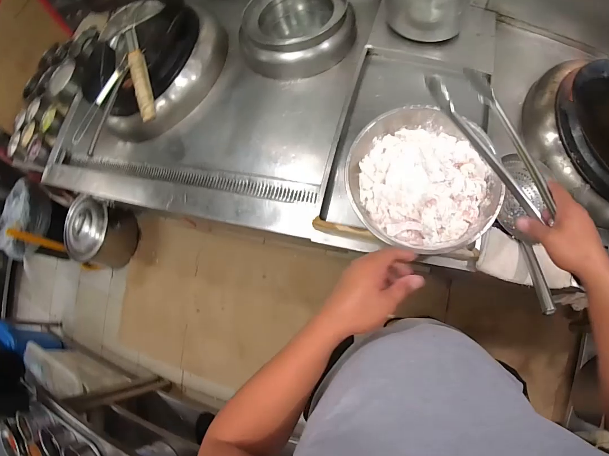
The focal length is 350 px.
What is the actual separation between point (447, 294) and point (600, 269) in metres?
1.18

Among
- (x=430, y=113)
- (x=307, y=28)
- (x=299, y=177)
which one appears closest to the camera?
(x=430, y=113)

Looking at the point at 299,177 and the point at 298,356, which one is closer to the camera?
the point at 298,356

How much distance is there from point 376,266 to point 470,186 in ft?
1.19

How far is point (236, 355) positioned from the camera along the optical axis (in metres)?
1.56

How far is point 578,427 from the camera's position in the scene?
38.83 inches

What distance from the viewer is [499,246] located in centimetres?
70.0

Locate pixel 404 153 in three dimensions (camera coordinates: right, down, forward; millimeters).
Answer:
(221, -169, 741)

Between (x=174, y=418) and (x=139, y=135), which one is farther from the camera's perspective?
(x=174, y=418)

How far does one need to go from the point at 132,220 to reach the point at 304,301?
101.6 cm

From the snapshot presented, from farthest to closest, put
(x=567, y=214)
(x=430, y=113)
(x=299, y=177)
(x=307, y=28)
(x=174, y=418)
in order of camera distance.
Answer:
1. (x=174, y=418)
2. (x=307, y=28)
3. (x=299, y=177)
4. (x=430, y=113)
5. (x=567, y=214)

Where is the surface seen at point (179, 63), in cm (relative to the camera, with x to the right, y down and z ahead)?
(-41.7, -49.3, 93.6)

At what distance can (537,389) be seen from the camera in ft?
4.00

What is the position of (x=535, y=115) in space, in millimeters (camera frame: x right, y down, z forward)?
(629, -327, 773)

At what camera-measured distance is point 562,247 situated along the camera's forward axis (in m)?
0.33

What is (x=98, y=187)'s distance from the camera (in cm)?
101.5

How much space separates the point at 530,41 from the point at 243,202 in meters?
1.09

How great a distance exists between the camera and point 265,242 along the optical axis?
1.65 m

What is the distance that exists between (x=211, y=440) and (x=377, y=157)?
2.083 ft

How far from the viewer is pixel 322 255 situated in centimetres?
154.3

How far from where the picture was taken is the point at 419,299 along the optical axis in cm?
143.8

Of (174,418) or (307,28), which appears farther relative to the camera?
(174,418)

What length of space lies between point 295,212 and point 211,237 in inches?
37.35
